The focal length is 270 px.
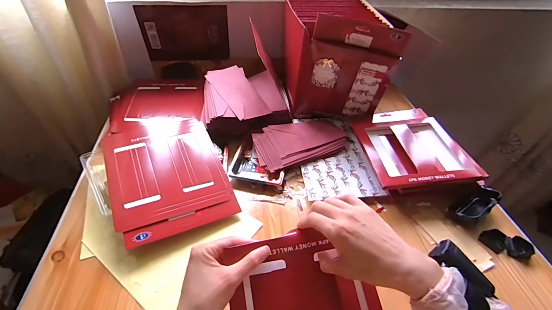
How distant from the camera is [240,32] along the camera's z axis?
789mm

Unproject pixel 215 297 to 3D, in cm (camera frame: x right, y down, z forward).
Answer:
(-7.0, 16.4, 31.4)

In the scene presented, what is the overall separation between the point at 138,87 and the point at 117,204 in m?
0.40

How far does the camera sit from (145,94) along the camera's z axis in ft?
2.40

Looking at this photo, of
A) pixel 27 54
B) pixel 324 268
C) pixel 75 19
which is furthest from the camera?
pixel 27 54

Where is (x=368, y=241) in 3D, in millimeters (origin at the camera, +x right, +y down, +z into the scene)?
(105, 98, 309)

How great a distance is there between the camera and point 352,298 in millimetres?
362

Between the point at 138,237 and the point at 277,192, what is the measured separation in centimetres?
26.0

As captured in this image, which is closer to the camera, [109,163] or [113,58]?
[109,163]

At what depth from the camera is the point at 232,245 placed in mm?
359

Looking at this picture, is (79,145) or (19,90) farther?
(79,145)

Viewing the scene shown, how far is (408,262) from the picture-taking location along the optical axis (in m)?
0.30

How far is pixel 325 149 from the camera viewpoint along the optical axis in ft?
2.05

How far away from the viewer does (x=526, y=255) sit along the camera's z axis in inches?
18.80

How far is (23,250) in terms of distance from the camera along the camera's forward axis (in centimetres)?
78.7

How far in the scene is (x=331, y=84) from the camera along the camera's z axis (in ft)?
2.11

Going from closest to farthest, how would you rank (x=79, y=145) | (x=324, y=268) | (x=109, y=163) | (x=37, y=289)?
1. (x=324, y=268)
2. (x=37, y=289)
3. (x=109, y=163)
4. (x=79, y=145)

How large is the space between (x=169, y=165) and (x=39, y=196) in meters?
0.86

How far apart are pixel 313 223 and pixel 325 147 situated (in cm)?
30.6

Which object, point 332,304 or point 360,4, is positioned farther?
point 360,4

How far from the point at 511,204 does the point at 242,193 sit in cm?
174.1

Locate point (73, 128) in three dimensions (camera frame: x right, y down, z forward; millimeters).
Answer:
(-617, -79, 835)

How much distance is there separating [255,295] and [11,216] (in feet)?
3.58
